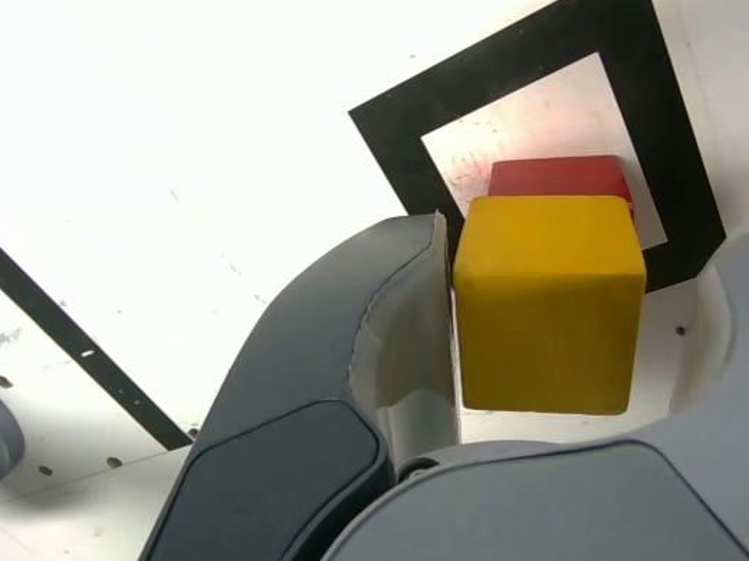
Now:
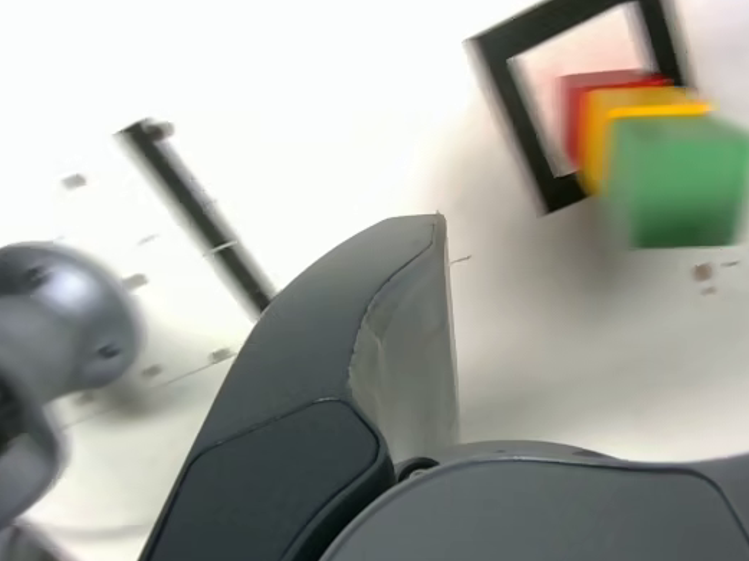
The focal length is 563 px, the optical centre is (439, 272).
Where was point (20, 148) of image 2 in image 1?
out of view
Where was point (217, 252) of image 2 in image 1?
[84, 358]
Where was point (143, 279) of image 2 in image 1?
[6, 382]
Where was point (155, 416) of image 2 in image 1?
[61, 512]
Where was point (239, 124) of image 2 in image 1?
[69, 217]
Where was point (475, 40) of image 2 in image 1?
[356, 113]
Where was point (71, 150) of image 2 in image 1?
out of view
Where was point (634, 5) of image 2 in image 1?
[601, 58]
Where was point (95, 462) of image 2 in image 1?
[11, 547]
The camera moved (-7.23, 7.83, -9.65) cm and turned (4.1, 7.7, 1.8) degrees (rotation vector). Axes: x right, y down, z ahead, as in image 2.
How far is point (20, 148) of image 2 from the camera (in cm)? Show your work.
In image 1: out of view, so can't triangulate
Depth: about 30.8 cm
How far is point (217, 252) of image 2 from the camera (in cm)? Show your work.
In image 1: (84, 358)
Lens distortion: small
Without the rotation = (84, 358) rotated by (-4.1, -7.7, -1.8) degrees = (-35, 425)
Shift in x = -35 - 217 = -252 px
Pixels from centre = -35 - 439 = -474 px
Depth = (focal length * move right - pixels from centre * move ahead) / shift = (563 * (-7.23) - (-474) * (-9.65)) / (-252) = (-4070.49 - 4574.1) / (-252) = -8644.59 / (-252) = 34.3 cm
